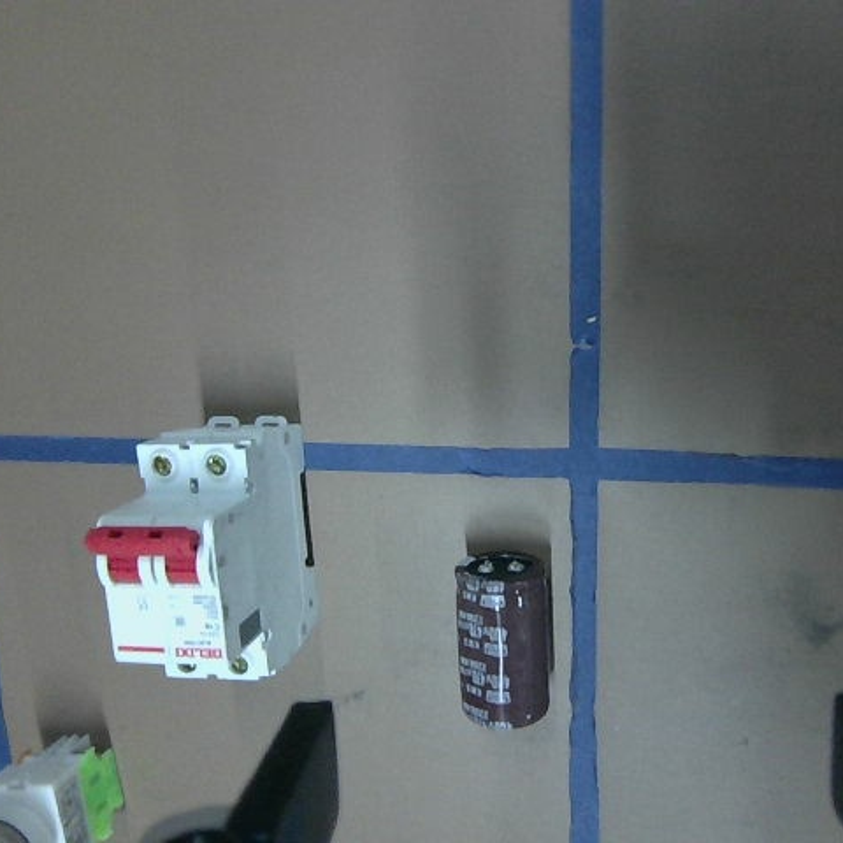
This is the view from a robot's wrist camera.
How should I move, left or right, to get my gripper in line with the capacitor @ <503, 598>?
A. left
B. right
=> A.
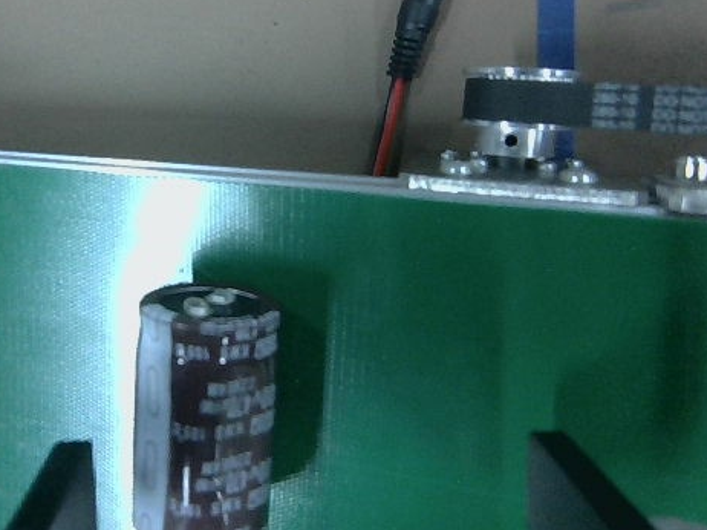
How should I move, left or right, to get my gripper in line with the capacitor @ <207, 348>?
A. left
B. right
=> A.
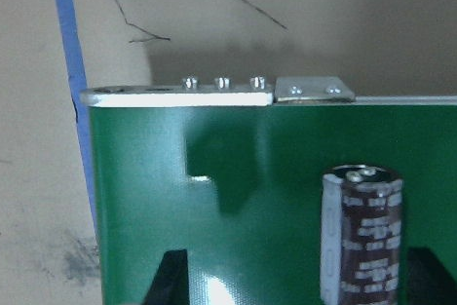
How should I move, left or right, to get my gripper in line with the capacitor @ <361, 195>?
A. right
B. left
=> A.
